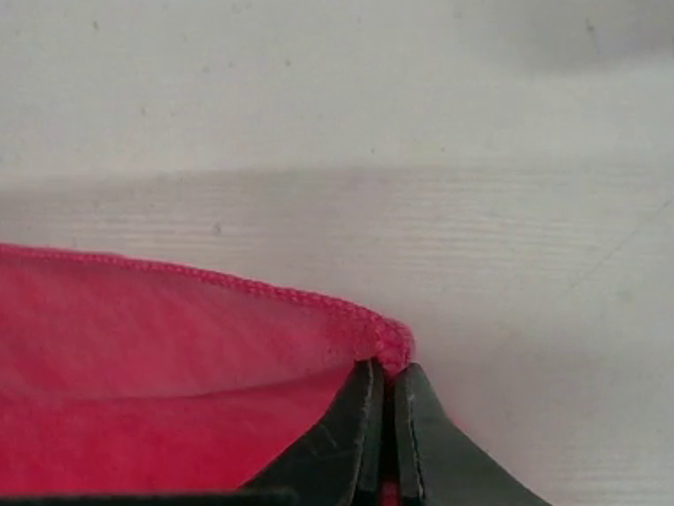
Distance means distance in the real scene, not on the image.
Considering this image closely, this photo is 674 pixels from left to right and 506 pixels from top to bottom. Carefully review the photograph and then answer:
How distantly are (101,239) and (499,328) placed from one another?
8.38 inches

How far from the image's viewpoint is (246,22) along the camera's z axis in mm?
374

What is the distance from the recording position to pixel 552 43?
0.34 m

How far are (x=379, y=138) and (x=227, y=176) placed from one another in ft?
0.27

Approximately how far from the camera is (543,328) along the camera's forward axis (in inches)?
13.21

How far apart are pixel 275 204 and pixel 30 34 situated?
0.17 metres

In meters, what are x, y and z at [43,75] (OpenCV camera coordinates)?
(-0.157, -0.095, 0.392)

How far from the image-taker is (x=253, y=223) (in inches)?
14.38

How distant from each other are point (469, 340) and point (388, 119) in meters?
0.12

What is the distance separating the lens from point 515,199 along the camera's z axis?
343 millimetres

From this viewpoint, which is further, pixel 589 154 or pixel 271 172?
pixel 271 172

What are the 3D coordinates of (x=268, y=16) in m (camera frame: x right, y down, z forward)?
(-0.035, -0.122, 0.372)

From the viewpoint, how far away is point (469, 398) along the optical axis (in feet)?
1.11

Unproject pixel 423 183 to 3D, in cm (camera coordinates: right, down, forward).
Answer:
(4.4, -3.5, 35.1)

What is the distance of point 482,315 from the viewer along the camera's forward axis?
341 millimetres

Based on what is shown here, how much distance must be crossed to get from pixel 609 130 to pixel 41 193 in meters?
0.30

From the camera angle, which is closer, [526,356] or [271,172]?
[526,356]

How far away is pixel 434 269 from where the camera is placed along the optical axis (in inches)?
13.67

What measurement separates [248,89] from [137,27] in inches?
2.77

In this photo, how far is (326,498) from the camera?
0.254 feet

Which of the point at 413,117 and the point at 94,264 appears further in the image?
the point at 413,117
